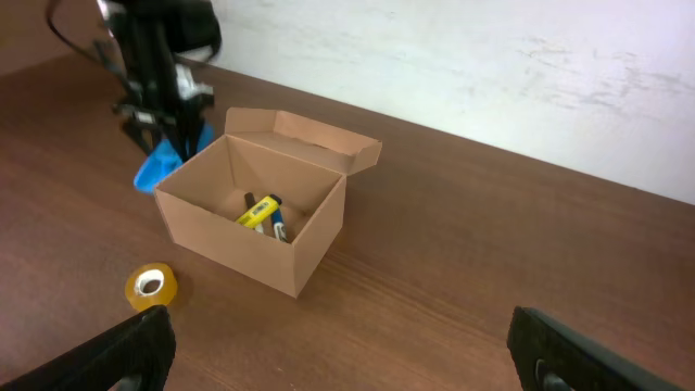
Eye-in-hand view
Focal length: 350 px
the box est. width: 8.3 inches.
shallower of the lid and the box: The box.
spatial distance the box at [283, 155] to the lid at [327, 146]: 5.1 inches.
